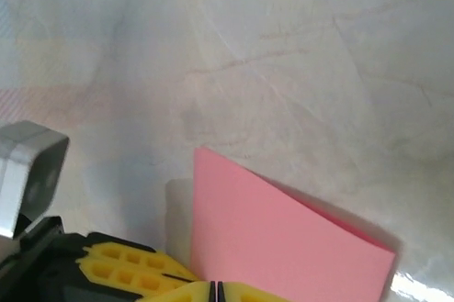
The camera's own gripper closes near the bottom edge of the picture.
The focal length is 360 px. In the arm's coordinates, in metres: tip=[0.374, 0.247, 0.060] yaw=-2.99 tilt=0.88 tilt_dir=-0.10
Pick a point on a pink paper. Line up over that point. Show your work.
Pink paper: pixel (263, 240)
Going straight down, the gripper lands at: (324, 240)
Gap right in the image ≈ -0.028 m
Gap up in the image ≈ -0.010 m
Image right, in the arm's axes = (cos(yaw), sin(yaw)) = (cos(-2.99), sin(-2.99)) = (-0.989, -0.151)
Image up, in the arm's axes = (-sin(yaw), cos(yaw)) = (0.151, -0.989)
Move = gap right × image right + gap up × image up = -0.028 × (-0.989, -0.151) + (-0.010) × (0.151, -0.989) = (0.026, 0.014) m
Target = tip + move = (0.374, 0.247) + (0.026, 0.014) = (0.400, 0.261) m
Distance to move = √(0.026² + 0.014²) = 0.030 m
Lined up already (within 0.02 m)? 0.030 ≥ 0.02, so no
